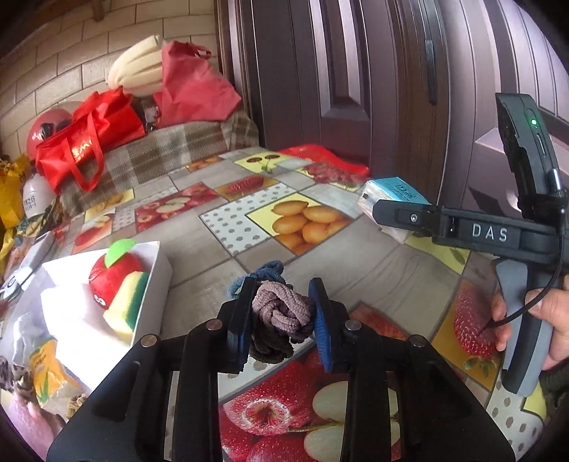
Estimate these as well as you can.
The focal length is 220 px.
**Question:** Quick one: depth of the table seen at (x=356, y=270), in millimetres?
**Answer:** 210 millimetres

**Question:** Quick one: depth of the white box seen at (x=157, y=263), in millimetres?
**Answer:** 187 millimetres

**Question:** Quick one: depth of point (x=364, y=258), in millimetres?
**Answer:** 222 millimetres

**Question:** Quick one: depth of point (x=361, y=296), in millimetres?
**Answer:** 182 millimetres

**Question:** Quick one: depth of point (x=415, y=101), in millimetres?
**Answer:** 329 millimetres

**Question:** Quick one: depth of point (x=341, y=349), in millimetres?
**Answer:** 68 millimetres

